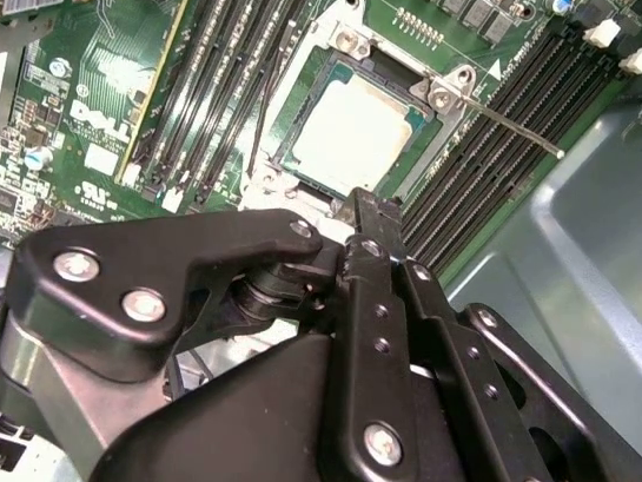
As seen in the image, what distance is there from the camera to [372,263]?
0.118 meters

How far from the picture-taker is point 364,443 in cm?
6.2

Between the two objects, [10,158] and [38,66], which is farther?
[10,158]

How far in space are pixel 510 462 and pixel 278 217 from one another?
0.237ft

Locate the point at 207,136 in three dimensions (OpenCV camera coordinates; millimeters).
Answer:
(-50, -47, 209)

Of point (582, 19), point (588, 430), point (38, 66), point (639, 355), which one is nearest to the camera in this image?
point (588, 430)

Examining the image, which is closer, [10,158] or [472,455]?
[472,455]

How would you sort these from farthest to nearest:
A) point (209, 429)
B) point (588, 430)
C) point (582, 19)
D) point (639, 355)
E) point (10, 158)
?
1. point (10, 158)
2. point (582, 19)
3. point (639, 355)
4. point (588, 430)
5. point (209, 429)

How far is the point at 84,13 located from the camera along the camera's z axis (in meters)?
0.186

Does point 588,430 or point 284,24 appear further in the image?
point 284,24

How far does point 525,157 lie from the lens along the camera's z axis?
0.213 metres

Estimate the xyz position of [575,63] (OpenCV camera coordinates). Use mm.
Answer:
(105, -74, 188)

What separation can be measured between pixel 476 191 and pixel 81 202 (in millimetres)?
193

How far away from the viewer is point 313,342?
87mm

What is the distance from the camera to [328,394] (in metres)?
0.074

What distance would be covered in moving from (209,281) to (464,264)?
0.182 m

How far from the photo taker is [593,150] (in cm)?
20.6

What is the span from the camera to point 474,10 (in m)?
0.176

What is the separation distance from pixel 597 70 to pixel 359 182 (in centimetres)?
10.9

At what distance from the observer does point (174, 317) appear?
7.1 centimetres

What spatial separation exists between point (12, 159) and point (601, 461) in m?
0.251

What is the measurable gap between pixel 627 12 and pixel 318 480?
210 mm

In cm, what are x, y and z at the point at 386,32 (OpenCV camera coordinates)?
(2.7, -8.4, 18.7)
